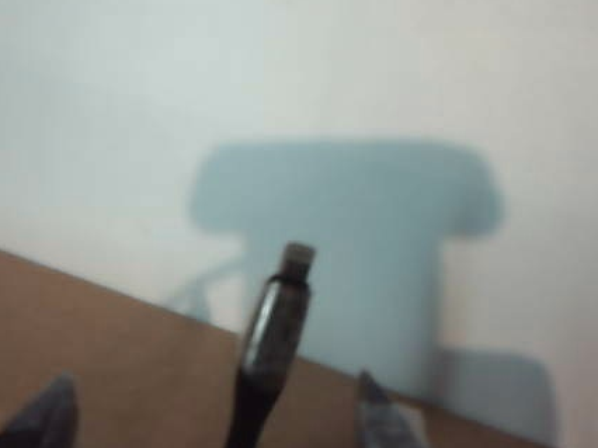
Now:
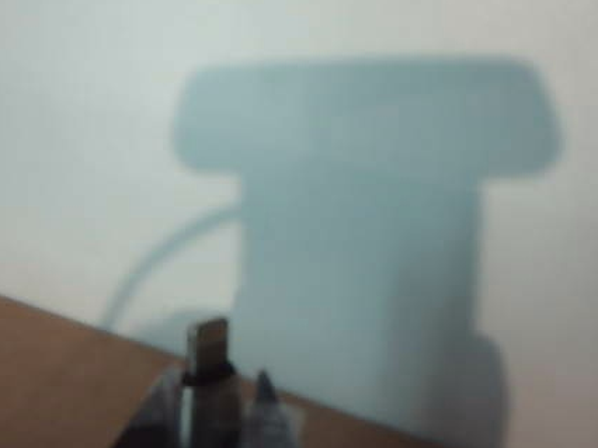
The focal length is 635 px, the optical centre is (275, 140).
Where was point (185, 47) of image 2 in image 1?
[238, 59]
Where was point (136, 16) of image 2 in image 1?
[199, 33]
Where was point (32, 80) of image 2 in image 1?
[104, 82]
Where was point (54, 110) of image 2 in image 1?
[120, 108]
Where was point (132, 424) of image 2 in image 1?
on the gripper
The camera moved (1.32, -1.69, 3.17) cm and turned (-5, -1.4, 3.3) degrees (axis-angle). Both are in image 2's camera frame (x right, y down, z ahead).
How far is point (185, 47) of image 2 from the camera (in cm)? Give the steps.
Match in image 1: (238, 59)
Lens distortion: small
With the camera's turn undone = (238, 59) rotated by (5, 1.4, -3.3) degrees = (247, 4)
Disparity in x = 247 - 185 = 62 px
Pixels from centre = 247 - 275 = -28 px
Depth = (focal length * move right - pixels from centre * move ahead) / disparity = (635 * 1.32 - (-28) * 3.17) / 62 = (838.2 - (-88.76)) / 62 = 926.96 / 62 = 15.0 cm
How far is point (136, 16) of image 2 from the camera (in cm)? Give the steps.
Match in image 1: (199, 33)
Lens distortion: small
With the camera's turn undone = (199, 33) rotated by (5, 1.4, -3.3) degrees = (206, -20)
Disparity in x = 206 - 136 = 70 px
Pixels from centre = 206 - 275 = -69 px
Depth = (focal length * move right - pixels from centre * move ahead) / disparity = (635 * 1.32 - (-69) * 3.17) / 70 = (838.2 - (-218.73)) / 70 = 1056.93 / 70 = 15.1 cm
